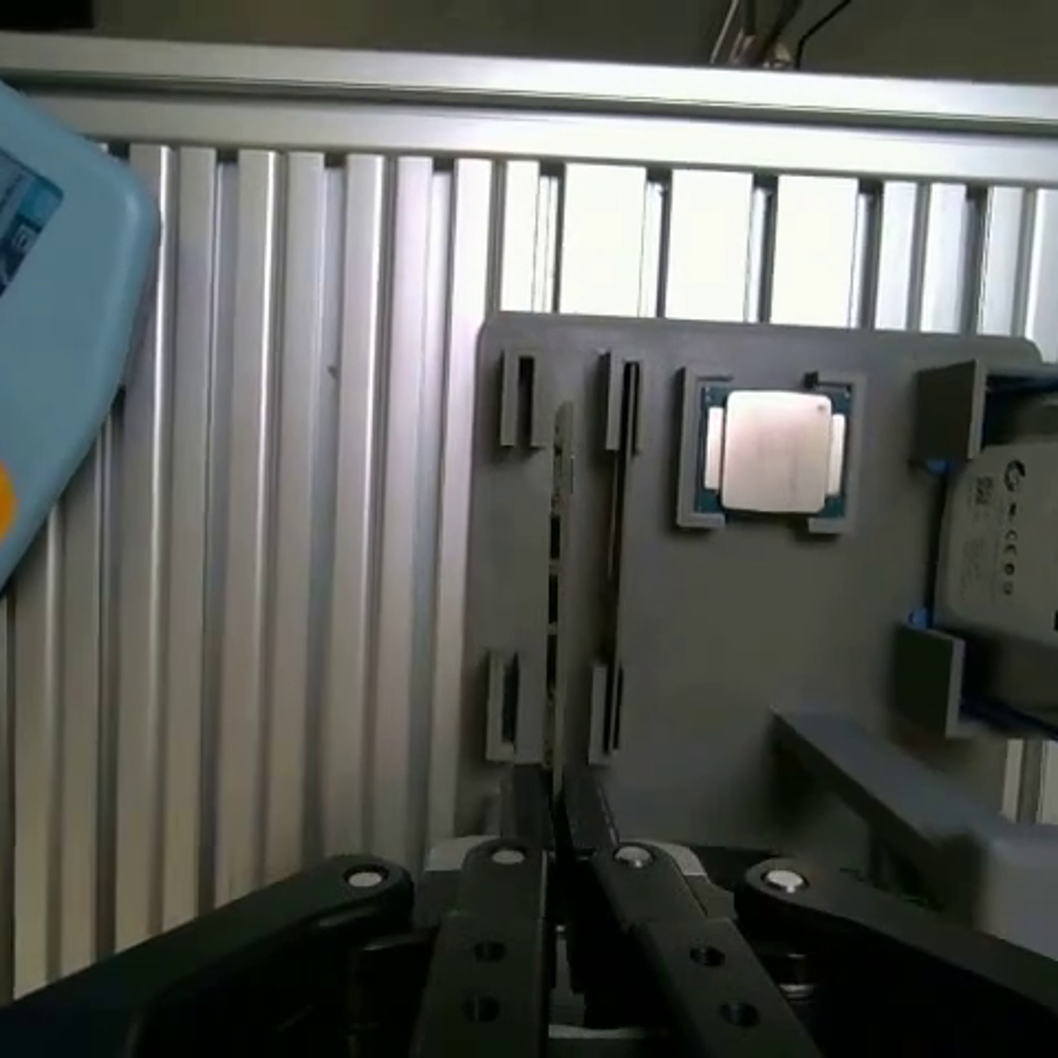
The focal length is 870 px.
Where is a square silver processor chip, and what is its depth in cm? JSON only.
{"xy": [770, 461], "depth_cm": 30.4}
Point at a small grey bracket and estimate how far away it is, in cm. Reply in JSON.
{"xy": [926, 655], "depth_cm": 30.1}
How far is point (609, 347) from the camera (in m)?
0.315
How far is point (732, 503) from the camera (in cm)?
30.5
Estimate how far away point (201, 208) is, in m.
0.318
